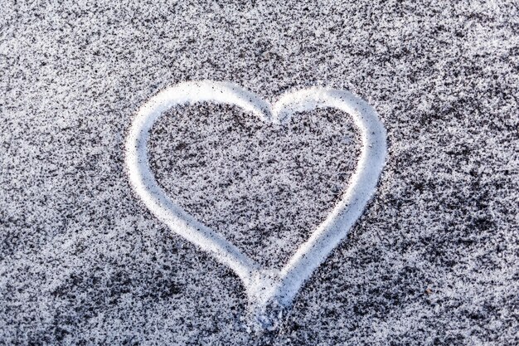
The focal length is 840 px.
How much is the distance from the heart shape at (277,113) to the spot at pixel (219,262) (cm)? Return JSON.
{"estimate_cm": 12.4}

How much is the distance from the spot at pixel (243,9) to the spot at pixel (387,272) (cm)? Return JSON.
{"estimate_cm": 23.5}

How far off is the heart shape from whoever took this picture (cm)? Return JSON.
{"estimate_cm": 64.8}

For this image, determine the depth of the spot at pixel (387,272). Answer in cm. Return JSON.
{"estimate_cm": 64.3}

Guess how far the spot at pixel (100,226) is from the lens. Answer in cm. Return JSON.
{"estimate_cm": 65.5}

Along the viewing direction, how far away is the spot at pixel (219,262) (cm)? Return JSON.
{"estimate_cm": 64.6}

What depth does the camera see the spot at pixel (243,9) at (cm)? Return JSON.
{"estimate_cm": 66.3}

